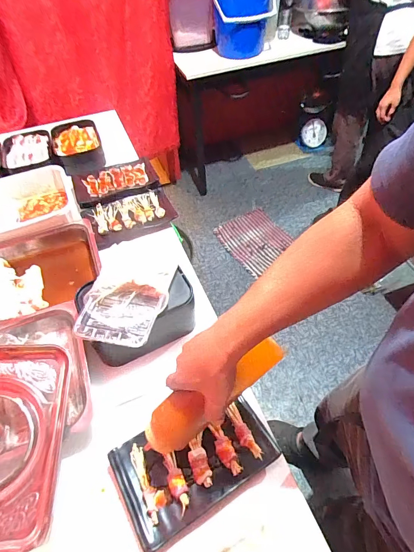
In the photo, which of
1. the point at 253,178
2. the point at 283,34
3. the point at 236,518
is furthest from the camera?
the point at 253,178

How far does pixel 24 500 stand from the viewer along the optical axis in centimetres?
50.3

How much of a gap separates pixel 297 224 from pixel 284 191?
1.142ft

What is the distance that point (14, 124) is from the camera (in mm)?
1583

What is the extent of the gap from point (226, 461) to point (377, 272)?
0.372 m

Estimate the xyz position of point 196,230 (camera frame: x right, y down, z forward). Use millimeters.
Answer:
(-69, -284, 2077)

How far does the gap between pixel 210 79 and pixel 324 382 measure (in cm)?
164.9

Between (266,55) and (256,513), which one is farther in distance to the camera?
(266,55)

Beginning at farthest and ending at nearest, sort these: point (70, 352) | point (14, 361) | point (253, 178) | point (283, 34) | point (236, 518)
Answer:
1. point (253, 178)
2. point (283, 34)
3. point (70, 352)
4. point (14, 361)
5. point (236, 518)

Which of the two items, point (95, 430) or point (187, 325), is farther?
point (187, 325)

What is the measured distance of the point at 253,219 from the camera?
206.0 cm

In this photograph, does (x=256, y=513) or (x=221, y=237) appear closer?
(x=256, y=513)

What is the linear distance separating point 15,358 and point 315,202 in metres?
1.992

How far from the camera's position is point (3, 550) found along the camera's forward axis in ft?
1.508

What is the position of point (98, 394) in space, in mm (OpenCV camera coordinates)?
(-211, 231, 643)

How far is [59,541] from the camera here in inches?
18.81

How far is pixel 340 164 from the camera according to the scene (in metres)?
2.101

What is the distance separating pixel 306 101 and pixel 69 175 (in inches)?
78.28

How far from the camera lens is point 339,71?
6.739 feet

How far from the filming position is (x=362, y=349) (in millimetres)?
1486

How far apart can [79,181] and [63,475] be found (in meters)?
0.834

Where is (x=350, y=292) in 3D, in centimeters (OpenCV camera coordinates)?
(17.0, 1.9, 39.3)

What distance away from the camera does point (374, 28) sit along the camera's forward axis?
163.1 cm
